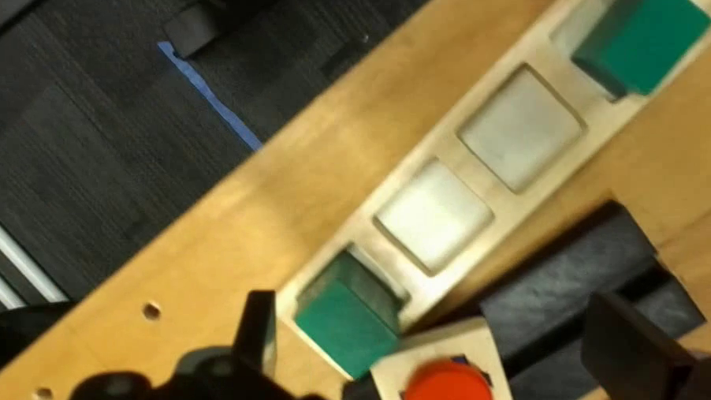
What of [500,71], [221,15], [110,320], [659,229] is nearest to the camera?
[500,71]

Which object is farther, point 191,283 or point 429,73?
point 191,283

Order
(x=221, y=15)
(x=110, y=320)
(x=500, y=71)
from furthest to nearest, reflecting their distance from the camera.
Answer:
1. (x=221, y=15)
2. (x=110, y=320)
3. (x=500, y=71)

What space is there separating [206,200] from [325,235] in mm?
58

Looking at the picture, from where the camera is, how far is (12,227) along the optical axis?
1228 millimetres

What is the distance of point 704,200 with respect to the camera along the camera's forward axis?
0.26 m

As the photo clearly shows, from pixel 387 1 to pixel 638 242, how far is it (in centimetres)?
95.1

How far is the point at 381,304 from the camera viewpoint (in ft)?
0.81

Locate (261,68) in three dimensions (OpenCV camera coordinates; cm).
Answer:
(-18.6, -25.7, 114.4)

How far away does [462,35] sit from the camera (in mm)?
251

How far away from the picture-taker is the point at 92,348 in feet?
0.95

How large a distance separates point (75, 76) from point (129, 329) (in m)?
1.04

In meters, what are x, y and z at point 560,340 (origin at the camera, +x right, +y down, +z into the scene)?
(0.093, 0.064, 0.264)

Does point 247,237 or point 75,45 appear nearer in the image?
point 247,237

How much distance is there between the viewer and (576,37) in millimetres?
242

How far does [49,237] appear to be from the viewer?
1.23m

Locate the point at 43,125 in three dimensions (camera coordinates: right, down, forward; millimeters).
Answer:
(-651, -155, 1184)

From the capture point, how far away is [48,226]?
4.011ft

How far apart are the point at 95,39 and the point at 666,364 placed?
122.9 centimetres

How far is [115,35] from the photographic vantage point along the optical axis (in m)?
1.14

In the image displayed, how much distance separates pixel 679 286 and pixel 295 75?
96.9 centimetres

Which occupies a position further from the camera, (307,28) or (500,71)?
(307,28)

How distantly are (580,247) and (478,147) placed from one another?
0.06 m
